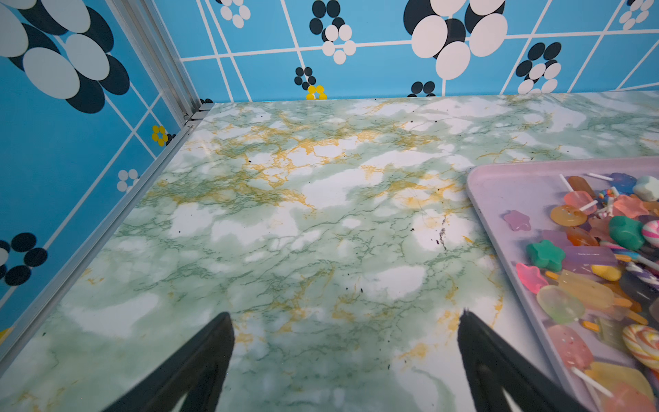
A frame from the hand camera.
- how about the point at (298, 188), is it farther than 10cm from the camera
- yes
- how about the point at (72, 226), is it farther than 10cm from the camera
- yes
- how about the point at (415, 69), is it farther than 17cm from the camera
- yes
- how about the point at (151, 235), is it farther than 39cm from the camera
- no
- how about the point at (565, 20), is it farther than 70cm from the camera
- no
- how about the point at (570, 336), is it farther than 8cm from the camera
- yes
